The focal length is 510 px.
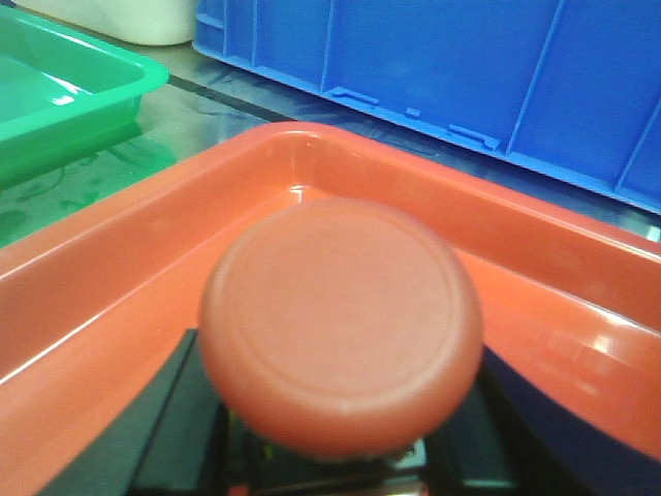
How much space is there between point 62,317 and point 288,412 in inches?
5.81

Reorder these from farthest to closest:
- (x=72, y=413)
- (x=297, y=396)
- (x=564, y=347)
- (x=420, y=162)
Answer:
(x=420, y=162), (x=564, y=347), (x=72, y=413), (x=297, y=396)

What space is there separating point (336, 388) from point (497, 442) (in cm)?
3.3

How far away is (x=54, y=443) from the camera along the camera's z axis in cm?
15.2

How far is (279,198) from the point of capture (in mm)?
268

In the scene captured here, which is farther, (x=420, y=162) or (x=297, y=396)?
(x=420, y=162)

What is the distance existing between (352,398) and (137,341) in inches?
5.59

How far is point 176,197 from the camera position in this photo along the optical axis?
0.713 ft

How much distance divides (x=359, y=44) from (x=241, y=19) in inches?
4.01

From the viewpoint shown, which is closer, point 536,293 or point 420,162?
point 536,293

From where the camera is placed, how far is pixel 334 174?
0.27m

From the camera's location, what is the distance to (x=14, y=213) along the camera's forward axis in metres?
0.24

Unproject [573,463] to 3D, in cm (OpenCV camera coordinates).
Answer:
(3.2, 3.0, 6.7)

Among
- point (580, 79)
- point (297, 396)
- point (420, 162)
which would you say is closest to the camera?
point (297, 396)

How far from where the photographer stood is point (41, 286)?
174 millimetres

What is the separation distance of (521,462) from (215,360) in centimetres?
4.8

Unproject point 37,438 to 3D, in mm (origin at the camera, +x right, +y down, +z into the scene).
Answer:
(-87, 61, 153)

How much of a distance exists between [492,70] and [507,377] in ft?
0.85

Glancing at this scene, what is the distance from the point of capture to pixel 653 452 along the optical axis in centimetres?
17.0

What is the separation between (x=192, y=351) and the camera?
9.8 cm

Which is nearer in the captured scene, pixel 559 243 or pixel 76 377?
pixel 76 377

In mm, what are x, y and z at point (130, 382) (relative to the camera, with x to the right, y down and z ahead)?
(-66, 50, 171)

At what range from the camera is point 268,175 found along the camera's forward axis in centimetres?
26.3
